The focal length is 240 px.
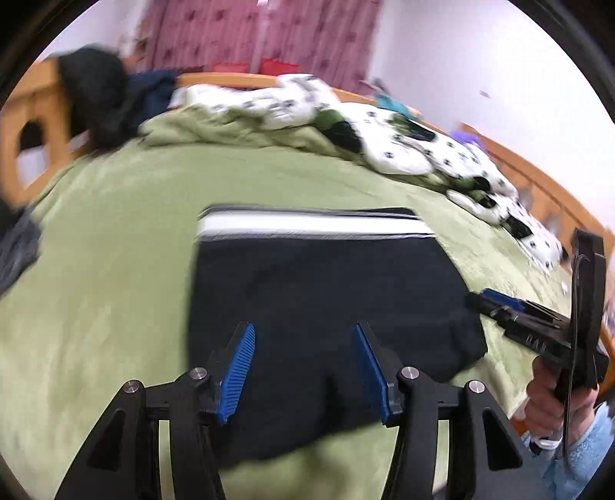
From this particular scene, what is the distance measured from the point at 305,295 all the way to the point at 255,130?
2.131ft

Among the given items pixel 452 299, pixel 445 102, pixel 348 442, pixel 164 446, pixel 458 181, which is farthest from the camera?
pixel 445 102

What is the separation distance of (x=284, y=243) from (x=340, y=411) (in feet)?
0.610

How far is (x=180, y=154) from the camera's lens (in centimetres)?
54.3

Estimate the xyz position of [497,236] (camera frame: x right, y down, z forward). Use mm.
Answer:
(688, -112, 629)

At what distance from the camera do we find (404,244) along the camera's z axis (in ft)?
0.982

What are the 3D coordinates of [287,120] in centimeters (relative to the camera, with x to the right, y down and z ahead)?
(-5.1, -45.6, 63.5)

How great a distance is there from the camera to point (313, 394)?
14.8cm

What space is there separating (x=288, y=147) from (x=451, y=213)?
22.48 inches

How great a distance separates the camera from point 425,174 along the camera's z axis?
74.5 cm

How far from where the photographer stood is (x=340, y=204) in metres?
0.463

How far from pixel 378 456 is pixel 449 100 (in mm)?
2089

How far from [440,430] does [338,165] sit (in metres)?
0.693

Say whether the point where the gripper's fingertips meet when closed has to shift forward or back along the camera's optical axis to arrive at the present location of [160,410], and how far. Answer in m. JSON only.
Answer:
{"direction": "back", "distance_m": 0.072}

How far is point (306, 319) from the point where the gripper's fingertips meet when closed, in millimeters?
71

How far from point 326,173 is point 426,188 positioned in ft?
1.492

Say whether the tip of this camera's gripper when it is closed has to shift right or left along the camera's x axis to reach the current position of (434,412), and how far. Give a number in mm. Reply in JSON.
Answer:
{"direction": "right", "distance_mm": 40}

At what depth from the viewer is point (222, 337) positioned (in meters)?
0.174

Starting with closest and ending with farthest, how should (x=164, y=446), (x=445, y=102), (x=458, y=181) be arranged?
(x=164, y=446), (x=458, y=181), (x=445, y=102)

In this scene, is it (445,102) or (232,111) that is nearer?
(232,111)

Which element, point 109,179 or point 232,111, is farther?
point 232,111

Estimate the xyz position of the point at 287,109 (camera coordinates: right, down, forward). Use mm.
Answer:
(-49, -485, 610)

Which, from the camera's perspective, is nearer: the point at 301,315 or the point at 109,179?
the point at 301,315

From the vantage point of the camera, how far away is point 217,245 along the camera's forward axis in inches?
10.01

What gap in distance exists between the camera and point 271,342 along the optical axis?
0.585 feet

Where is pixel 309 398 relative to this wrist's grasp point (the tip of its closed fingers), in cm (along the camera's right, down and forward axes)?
(0.4, 5.5, 1.5)

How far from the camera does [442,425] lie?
0.168 meters
